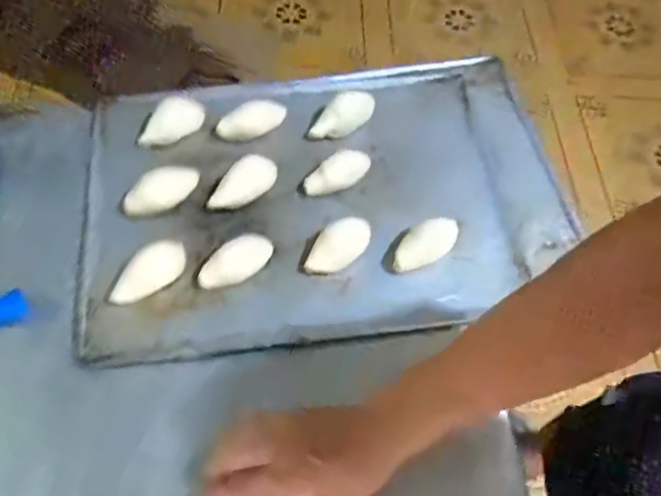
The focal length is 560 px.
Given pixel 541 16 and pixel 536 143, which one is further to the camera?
pixel 541 16

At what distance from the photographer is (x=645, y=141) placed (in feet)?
5.724

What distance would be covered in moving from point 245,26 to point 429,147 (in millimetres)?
1380

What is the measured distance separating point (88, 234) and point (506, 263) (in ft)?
1.427

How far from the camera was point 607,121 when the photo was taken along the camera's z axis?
1.783m

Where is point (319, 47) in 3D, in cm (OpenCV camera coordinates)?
(-3.7, -67.9, 190.6)

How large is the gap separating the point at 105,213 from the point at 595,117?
166.6 centimetres

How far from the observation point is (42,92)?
5.502ft

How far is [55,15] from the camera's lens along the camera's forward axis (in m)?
1.756

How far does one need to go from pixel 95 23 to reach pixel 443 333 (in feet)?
5.630

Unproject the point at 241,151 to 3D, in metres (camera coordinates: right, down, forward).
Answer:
(-0.102, -0.110, 0.644)

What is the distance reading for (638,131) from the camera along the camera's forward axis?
1.752 meters

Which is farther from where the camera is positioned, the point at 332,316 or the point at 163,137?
the point at 163,137

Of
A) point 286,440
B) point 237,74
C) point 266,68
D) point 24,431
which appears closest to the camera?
point 286,440

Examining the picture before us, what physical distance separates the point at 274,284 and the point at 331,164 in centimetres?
14.6

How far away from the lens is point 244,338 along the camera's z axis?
0.545 meters

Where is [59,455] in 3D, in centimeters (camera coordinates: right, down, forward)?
(-27.3, 20.9, 56.1)

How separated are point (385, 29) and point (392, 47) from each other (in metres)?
0.069

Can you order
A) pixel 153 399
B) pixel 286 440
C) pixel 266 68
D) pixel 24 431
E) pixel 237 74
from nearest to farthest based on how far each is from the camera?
pixel 286 440
pixel 24 431
pixel 153 399
pixel 237 74
pixel 266 68

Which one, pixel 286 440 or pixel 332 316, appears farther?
pixel 332 316

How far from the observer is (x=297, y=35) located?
1.884 meters

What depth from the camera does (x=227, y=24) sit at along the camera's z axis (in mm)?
1832

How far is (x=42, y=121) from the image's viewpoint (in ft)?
2.027
